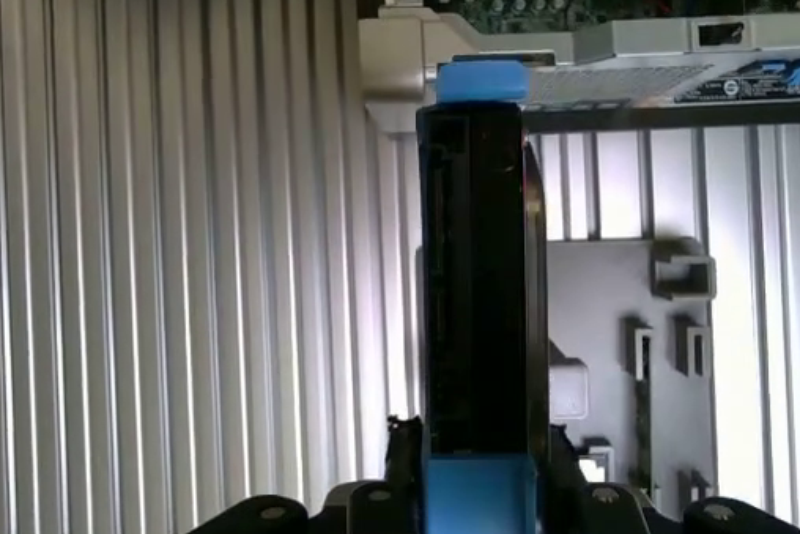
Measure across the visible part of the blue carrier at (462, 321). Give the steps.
Physical span ≈ 1.8 cm
Opposite edges: (428, 322), (525, 321)
Span in pixels = √((525 - 428)² + (322 - 321)²) = 97 px
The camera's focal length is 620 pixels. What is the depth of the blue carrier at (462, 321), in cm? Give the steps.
Depth = focal length × physical span / span in pixels = 620 × 1.8 / 97 = 11.5 cm
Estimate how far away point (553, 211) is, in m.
0.447
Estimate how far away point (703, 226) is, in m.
0.443
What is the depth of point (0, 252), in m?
0.459
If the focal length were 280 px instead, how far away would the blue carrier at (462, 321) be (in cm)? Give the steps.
Depth = focal length × physical span / span in pixels = 280 × 1.8 / 97 = 5.2 cm
